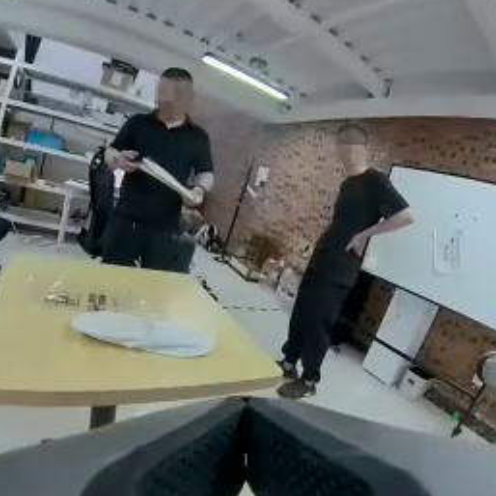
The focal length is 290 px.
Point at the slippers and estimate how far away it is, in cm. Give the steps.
Position in the image: (141, 336)
Opposite edges: (72, 320), (212, 347)
Size in pixels = sqrt((212 - 72)**2 + (347 - 320)**2) = 143 px
Actual size ~ 31.0 cm
Depth = focal length * actual size / size in pixels = 290 * 31.0 / 143 = 62.9 cm
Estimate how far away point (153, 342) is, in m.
0.585
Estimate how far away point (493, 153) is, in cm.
195.2
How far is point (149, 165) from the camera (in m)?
1.210
